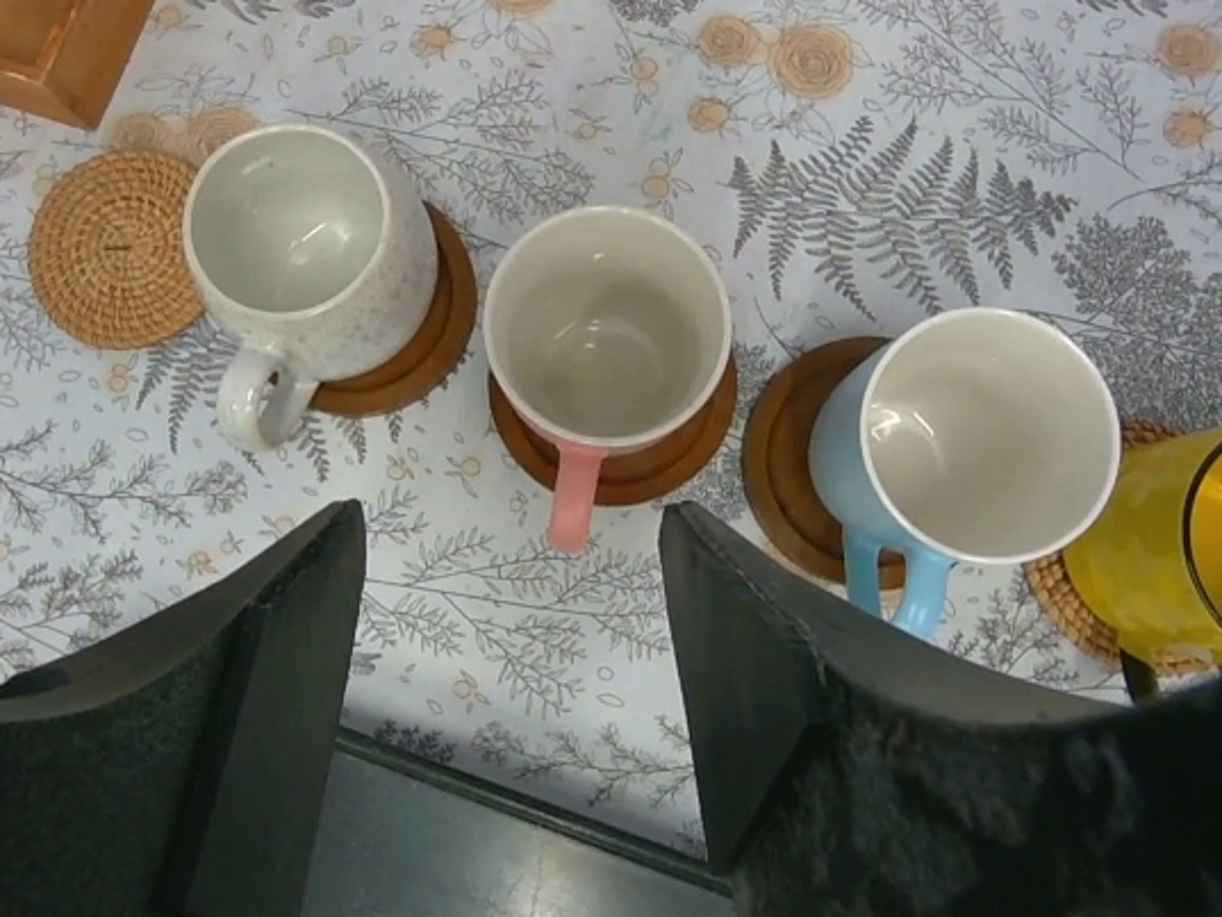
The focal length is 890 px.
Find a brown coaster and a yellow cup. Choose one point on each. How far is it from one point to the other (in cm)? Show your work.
Brown coaster: pixel (105, 246), depth ≈ 42.1 cm
Yellow cup: pixel (1152, 565), depth ≈ 31.3 cm
Offset in the image plane ≈ 44.2 cm
Depth offset = 42.1 − 31.3 = 10.8 cm
Distance = √(offset in the image plane² + depth offset²) = √(44.2² + 10.8²) = 45.5 cm
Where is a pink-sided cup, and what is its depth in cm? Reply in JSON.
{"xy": [606, 315], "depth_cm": 39.3}
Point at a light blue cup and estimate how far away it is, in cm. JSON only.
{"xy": [965, 447], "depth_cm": 35.8}
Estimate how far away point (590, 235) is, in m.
0.313
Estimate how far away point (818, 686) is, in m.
0.074
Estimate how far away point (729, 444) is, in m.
0.396
